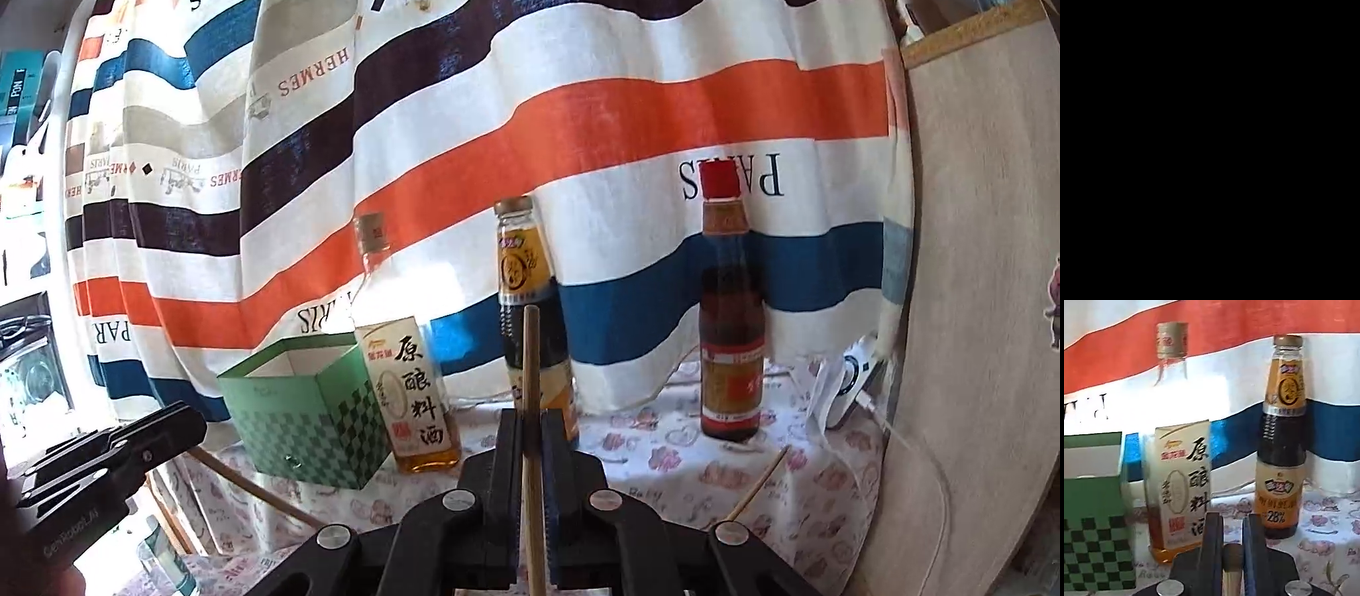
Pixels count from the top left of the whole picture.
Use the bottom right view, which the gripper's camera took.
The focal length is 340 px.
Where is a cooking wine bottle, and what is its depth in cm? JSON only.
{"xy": [1178, 475], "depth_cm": 33.4}
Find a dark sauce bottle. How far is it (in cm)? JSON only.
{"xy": [1283, 453], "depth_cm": 38.3}
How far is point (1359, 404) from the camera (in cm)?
34.7
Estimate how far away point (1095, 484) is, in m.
0.275
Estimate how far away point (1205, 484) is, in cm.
35.4
